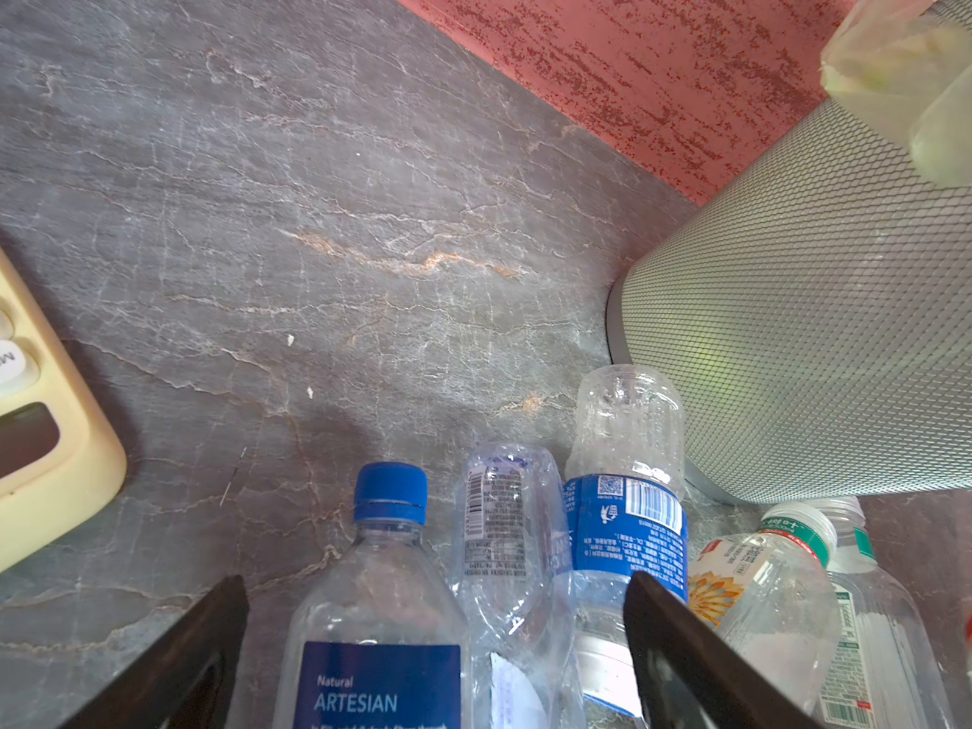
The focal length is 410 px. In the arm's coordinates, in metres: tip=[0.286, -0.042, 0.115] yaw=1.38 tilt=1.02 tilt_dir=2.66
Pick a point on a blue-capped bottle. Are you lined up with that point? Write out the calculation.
Blue-capped bottle: at (380, 602)
Spot straight below the gripper: (368, 600)
Error right in the image ≈ 0.005 m
Error up in the image ≈ -0.001 m
Image right, in the arm's axes = (cos(yaw), sin(yaw)) = (cos(1.38), sin(1.38)) = (0.190, 0.982)
Image up, in the arm's axes = (-sin(yaw), cos(yaw)) = (-0.982, 0.190)
Move = error right * image right + error up * image up = 0.005 * (0.190, 0.982) + (-0.001) * (-0.982, 0.190) = (0.002, 0.005) m
New position = tip + move = (0.286, -0.042) + (0.002, 0.005) = (0.288, -0.037) m
Length of the move = sqrt(0.002^2 + 0.005^2) = 0.005 m
Lined up (within 0.02 m)? 0.005 < 0.02, so yes
